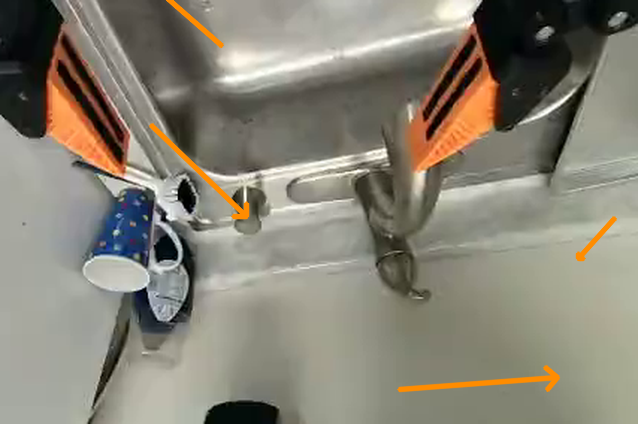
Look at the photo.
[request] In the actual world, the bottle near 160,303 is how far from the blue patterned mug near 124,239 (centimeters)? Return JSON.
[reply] {"result_cm": 10.7}
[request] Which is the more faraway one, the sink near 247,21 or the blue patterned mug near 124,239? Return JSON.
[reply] {"result": "sink"}
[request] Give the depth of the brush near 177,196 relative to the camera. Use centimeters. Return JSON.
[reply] {"result_cm": 50.9}
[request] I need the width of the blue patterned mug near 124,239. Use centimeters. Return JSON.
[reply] {"result_cm": 13.5}
